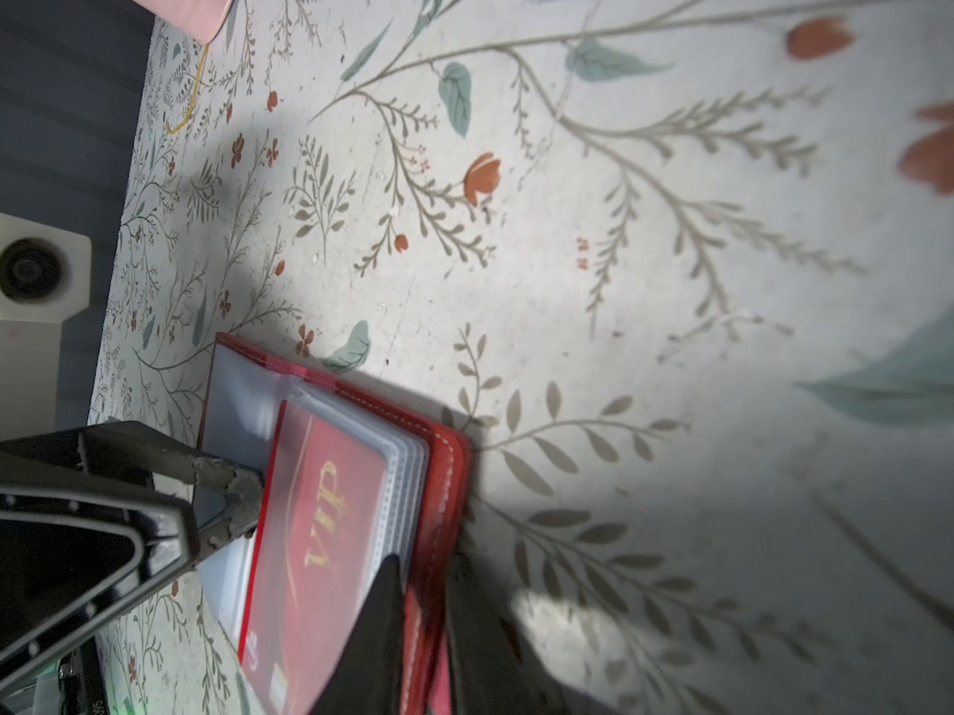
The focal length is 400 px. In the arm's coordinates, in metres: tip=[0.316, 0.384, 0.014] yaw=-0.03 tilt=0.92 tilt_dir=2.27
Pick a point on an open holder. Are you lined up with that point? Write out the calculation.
Open holder: pixel (443, 484)
Going straight down, the gripper lands at: (433, 579)
Gap right in the image ≈ 0.006 m
Gap up in the image ≈ 0.021 m
Image right, in the arm's axes = (cos(yaw), sin(yaw)) = (cos(-0.03), sin(-0.03)) = (1.000, -0.030)
Image up, in the arm's axes = (-sin(yaw), cos(yaw)) = (0.030, 1.000)
Move = gap right · image right + gap up · image up = 0.006 · (1.000, -0.030) + 0.021 · (0.030, 1.000) = (0.007, 0.021) m
Goal = tip + move = (0.316, 0.384) + (0.007, 0.021) = (0.323, 0.405) m
Distance to move = √(0.007² + 0.021²) = 0.022 m
Lined up (within 0.02 m)? 0.022 ≥ 0.02, so no
